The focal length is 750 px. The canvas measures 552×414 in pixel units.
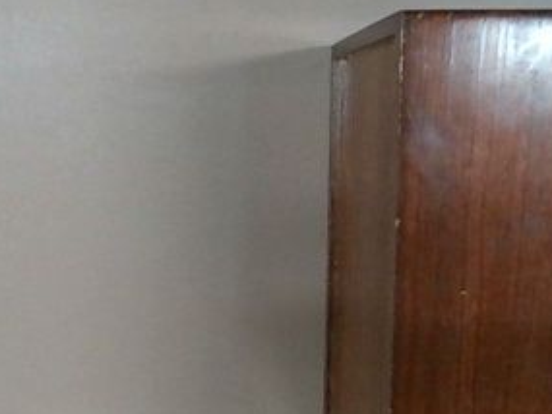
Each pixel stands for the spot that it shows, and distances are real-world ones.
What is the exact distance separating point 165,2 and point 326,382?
341mm

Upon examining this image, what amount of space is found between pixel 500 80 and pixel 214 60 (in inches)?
10.21

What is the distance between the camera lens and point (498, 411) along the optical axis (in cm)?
44.0

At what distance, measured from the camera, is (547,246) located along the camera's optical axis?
16.97 inches

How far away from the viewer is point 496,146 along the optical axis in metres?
0.422

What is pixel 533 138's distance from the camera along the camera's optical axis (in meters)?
0.423

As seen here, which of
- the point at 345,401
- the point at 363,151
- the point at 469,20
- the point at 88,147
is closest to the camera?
the point at 469,20

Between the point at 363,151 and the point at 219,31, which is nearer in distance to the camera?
the point at 363,151

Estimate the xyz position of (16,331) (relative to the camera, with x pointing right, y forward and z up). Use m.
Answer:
(-0.221, 0.618, -0.107)

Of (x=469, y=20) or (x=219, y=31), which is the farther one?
(x=219, y=31)

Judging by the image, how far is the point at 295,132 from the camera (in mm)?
623

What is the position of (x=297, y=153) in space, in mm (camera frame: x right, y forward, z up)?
(16, 625, 44)

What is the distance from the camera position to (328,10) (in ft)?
2.014

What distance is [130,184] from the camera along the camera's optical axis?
61.4 cm

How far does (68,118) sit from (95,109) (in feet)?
0.079

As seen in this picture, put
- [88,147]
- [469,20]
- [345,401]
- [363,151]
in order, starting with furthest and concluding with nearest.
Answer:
[88,147] > [345,401] > [363,151] > [469,20]

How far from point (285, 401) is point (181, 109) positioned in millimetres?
261

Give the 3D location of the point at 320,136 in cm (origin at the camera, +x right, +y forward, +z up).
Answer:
(3.4, 62.5, 5.8)

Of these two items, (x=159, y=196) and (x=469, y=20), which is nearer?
(x=469, y=20)

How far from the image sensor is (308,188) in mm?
629

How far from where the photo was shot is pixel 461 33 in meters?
0.412

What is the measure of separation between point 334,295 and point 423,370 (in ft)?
0.579

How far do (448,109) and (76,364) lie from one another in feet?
1.256
